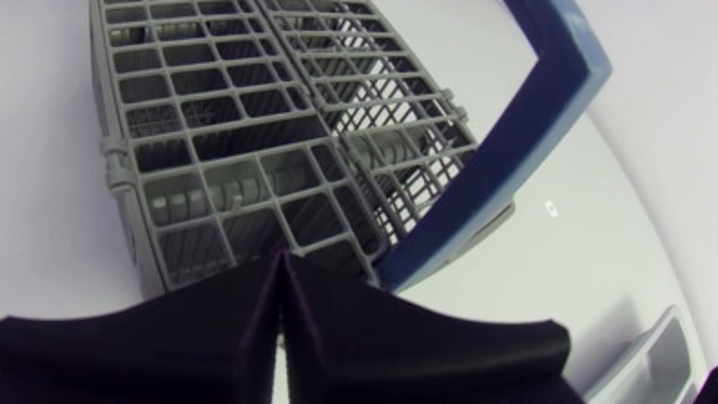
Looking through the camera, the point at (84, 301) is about 18.0 centimeters away.
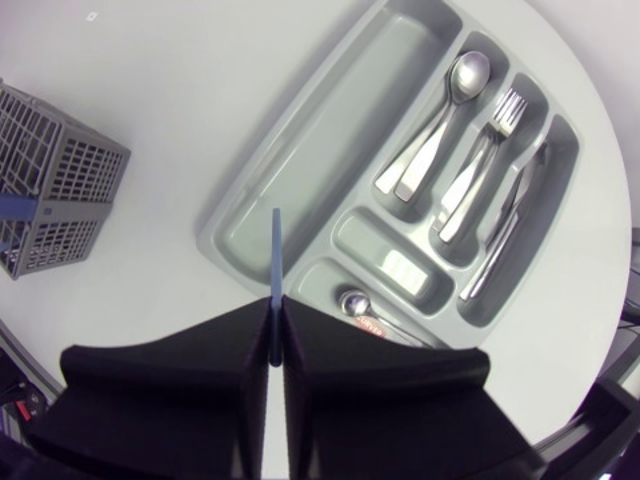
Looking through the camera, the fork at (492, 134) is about 28.7 centimeters away.
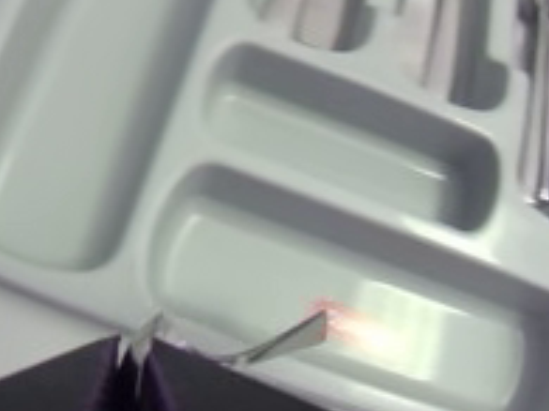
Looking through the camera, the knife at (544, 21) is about 33.1 centimeters away.
